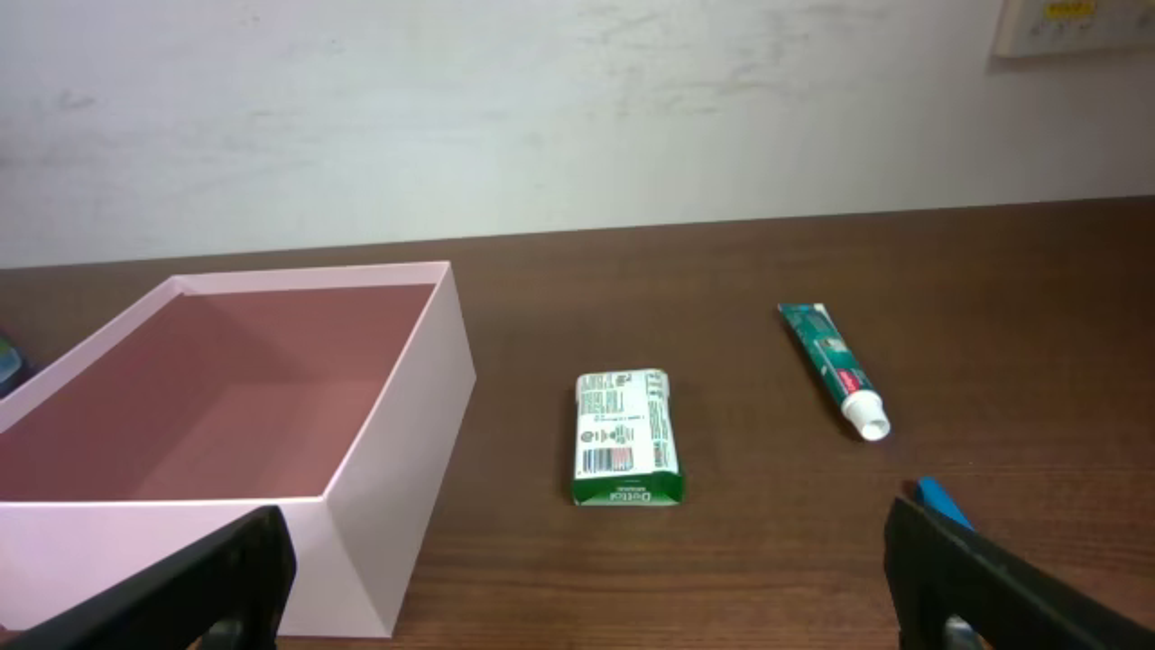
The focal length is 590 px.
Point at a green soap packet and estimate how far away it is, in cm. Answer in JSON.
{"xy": [627, 472], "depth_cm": 29.1}
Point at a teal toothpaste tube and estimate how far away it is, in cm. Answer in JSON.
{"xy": [849, 385], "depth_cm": 34.1}
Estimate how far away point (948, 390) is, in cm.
36.1
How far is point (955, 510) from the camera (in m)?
0.281
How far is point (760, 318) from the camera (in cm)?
44.7
